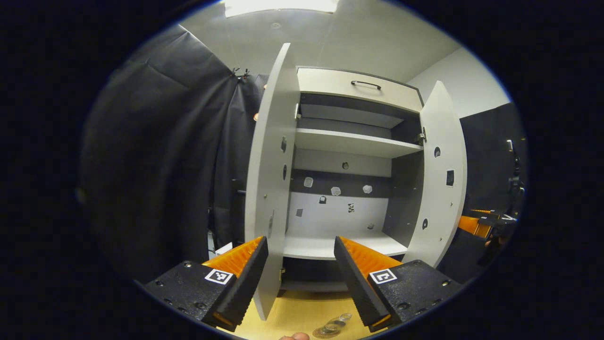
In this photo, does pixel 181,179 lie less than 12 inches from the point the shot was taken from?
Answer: nope
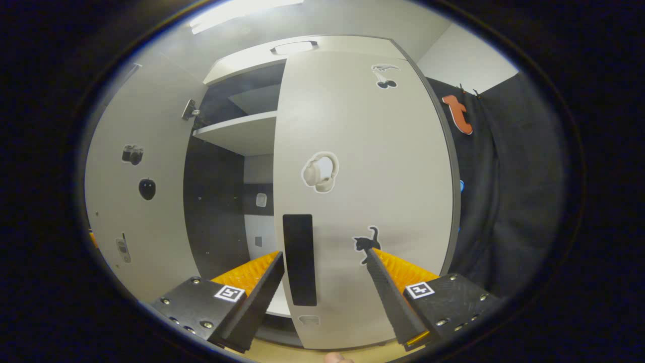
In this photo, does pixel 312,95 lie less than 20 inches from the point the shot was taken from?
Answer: yep
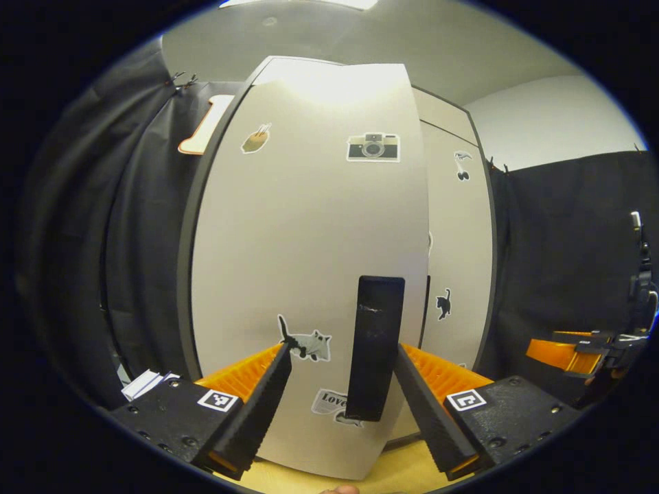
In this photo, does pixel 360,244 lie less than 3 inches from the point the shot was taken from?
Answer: nope
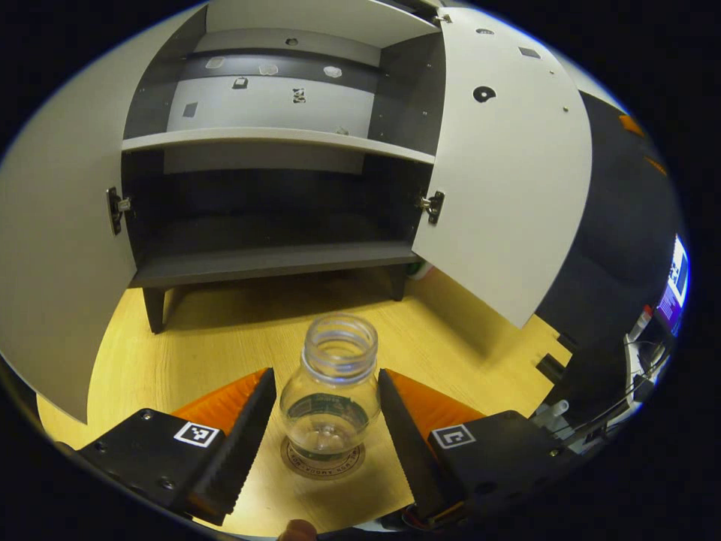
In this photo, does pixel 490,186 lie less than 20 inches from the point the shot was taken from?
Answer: yep
